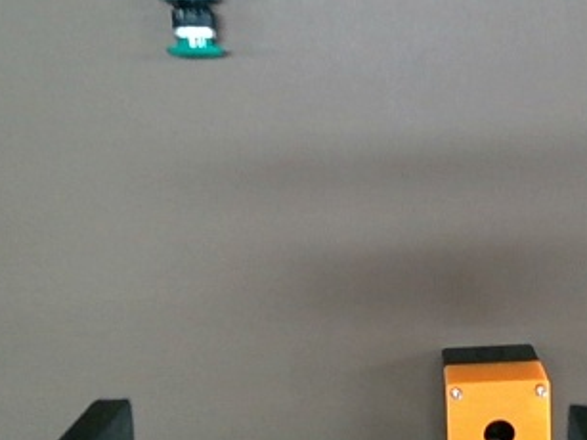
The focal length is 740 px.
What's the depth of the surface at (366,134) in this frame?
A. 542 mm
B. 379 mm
A
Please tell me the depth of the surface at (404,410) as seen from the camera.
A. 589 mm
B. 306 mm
A
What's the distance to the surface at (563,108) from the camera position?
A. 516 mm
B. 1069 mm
A
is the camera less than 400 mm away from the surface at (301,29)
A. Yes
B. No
B
